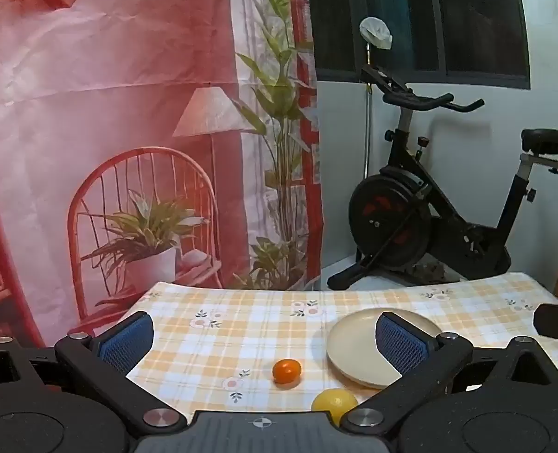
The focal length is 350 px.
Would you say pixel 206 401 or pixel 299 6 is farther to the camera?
pixel 299 6

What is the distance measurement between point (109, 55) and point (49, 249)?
41.5 centimetres

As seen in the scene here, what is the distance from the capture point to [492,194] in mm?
1393

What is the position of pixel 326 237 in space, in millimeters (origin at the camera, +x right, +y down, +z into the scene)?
(246, 59, 1804)

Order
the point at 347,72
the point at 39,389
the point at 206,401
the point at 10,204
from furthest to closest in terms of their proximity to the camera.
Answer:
the point at 347,72
the point at 10,204
the point at 206,401
the point at 39,389

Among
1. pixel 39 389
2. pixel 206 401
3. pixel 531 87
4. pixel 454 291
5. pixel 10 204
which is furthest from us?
pixel 531 87

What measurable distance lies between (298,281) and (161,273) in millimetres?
574

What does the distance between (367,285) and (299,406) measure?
1.31 meters

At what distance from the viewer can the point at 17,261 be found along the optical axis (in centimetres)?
51.8

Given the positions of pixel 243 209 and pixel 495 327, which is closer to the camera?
pixel 495 327

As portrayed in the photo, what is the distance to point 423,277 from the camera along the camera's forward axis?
1601 mm

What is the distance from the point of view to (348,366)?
47.7cm

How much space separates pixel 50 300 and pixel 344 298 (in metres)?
0.60

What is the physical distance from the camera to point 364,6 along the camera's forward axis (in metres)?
1.75

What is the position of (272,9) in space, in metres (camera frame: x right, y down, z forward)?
(-0.013, -0.672, 0.919)

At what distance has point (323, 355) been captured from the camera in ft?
1.69

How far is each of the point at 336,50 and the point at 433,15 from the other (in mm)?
604

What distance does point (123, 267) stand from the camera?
0.72 meters

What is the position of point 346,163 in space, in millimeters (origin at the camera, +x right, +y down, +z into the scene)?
(360, -332, 1793)

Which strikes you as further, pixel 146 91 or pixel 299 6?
pixel 299 6

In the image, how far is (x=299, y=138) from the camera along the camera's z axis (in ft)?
3.70

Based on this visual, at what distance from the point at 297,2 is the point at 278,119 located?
17.23 inches

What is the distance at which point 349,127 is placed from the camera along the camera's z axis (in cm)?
175.2
